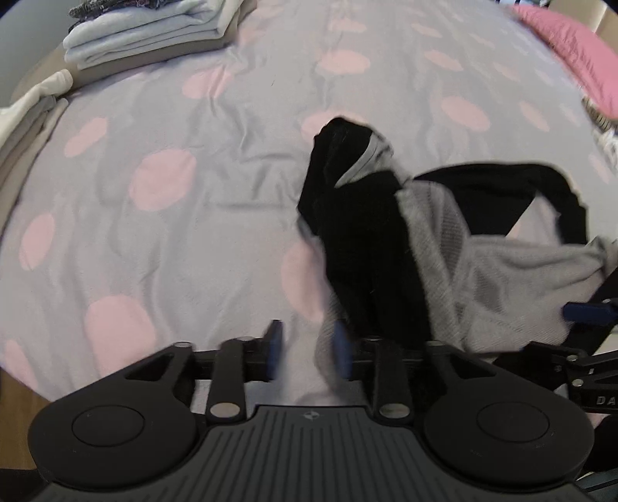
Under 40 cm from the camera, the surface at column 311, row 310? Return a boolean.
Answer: True
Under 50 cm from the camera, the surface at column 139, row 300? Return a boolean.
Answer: True
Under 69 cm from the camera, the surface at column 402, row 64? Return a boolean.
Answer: True
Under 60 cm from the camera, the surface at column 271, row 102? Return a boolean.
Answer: True
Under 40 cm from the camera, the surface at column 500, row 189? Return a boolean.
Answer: True
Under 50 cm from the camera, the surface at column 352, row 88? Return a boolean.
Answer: True
